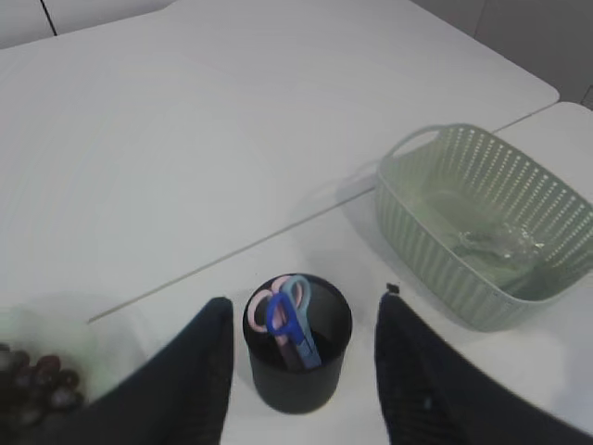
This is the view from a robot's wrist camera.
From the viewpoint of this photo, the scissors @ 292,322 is 0.35 m away.
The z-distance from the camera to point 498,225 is 0.49 m.
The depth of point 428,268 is 0.44 m.
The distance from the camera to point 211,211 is 0.54 m.
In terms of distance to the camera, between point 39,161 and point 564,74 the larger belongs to point 564,74.
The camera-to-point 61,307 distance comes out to 0.46 m.
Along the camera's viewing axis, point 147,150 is 0.61 m out.
